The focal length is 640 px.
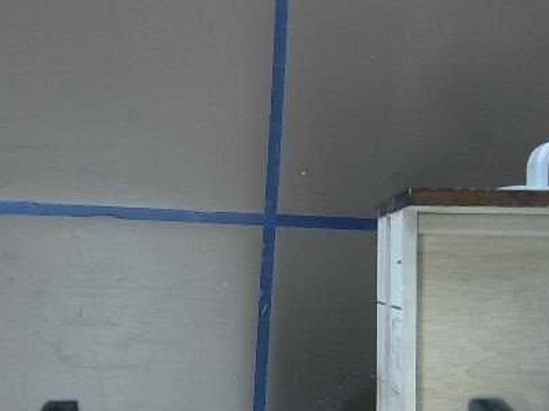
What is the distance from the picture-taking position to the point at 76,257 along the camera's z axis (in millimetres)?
506

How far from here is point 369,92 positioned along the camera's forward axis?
51.6 cm

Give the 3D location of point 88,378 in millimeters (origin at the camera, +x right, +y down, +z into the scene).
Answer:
(-152, 142, 509)

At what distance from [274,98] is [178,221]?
0.123 meters

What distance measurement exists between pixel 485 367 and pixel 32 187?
357mm

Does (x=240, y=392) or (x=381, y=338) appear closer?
(x=381, y=338)

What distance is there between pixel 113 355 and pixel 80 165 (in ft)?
0.510

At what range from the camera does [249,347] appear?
20.35 inches

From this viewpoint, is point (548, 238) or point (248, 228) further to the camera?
point (248, 228)

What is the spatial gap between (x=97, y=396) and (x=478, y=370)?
0.296 metres

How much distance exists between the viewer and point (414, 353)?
367 millimetres

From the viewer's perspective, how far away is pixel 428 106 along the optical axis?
520 millimetres

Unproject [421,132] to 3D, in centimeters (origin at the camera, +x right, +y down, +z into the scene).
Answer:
(11.5, -5.7, 52.0)

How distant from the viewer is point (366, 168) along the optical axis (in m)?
0.518

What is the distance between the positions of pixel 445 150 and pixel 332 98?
0.098 m

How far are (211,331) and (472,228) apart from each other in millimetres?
227

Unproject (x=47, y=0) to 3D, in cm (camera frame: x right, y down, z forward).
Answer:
(-17.6, -15.9, 49.8)

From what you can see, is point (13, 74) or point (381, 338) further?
point (13, 74)

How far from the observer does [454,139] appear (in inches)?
20.56

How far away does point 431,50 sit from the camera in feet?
1.700

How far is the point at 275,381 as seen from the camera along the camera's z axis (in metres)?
0.519
